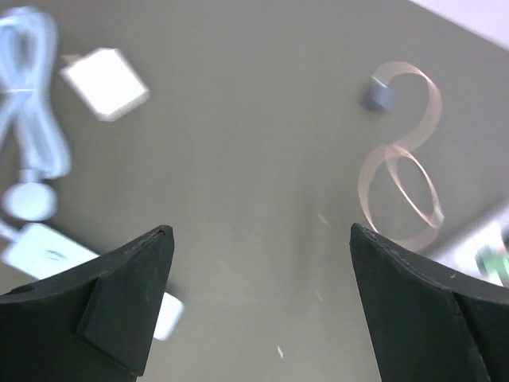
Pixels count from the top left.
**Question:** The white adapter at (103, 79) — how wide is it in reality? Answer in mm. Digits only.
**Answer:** 61

